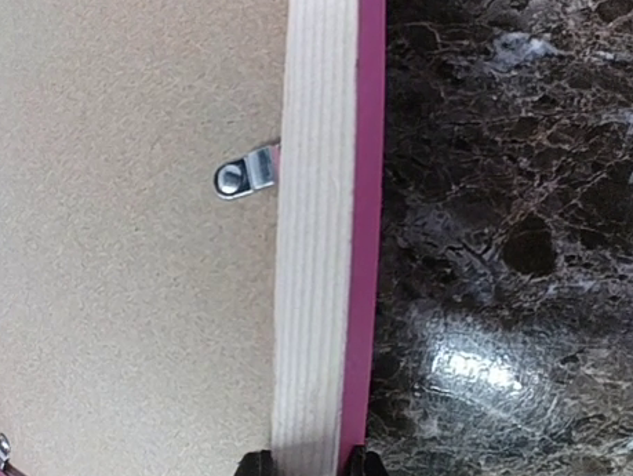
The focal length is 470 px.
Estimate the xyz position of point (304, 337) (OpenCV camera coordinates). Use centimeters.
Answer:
(-0.2, 1.8, 8.6)

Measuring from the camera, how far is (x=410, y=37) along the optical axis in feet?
0.40

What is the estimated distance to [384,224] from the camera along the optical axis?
0.14 m

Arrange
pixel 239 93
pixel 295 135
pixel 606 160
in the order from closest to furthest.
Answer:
1. pixel 295 135
2. pixel 606 160
3. pixel 239 93

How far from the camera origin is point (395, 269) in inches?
5.50

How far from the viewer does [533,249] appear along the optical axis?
123 mm

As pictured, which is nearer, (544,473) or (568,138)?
(568,138)

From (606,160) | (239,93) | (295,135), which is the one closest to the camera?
(295,135)

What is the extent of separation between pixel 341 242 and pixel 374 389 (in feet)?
0.28

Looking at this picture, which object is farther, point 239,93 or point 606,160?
point 239,93

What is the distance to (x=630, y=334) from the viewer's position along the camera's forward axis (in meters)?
0.12

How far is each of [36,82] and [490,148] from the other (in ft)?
0.58

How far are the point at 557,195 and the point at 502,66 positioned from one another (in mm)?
38

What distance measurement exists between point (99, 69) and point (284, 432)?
0.457ft

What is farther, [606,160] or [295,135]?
[606,160]

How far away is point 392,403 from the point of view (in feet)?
0.49

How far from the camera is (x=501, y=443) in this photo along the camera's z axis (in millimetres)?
138

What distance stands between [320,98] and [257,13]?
0.06 meters

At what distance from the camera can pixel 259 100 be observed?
0.418ft

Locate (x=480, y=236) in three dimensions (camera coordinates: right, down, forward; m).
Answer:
(0.046, 0.000, 0.128)

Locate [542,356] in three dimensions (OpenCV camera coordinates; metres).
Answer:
(0.068, 0.035, 0.127)

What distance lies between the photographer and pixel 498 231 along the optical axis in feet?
0.41

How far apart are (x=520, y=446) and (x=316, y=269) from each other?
104 mm
